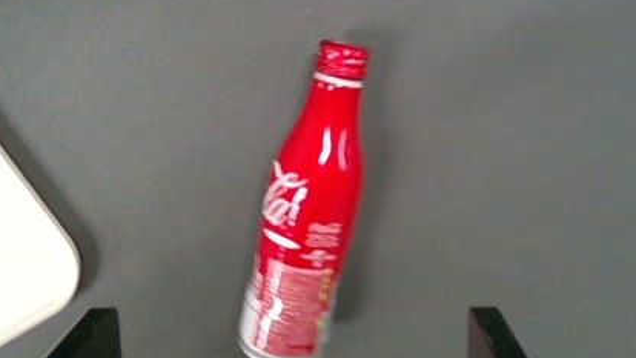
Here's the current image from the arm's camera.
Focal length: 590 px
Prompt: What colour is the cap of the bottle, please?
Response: Red

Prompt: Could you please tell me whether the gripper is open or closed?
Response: The gripper is open, with its two fingers set well apart.

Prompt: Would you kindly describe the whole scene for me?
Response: A red bottle with white script lettering lies at a slight tilt on a plain grey surface. Part of a white object with a rounded corner shows at the left edge. Two dark gripper fingers are visible along the bottom of the photo.

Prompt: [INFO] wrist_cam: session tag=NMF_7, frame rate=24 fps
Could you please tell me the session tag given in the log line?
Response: NMF_7

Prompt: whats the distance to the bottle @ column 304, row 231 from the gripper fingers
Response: 14.6 cm.

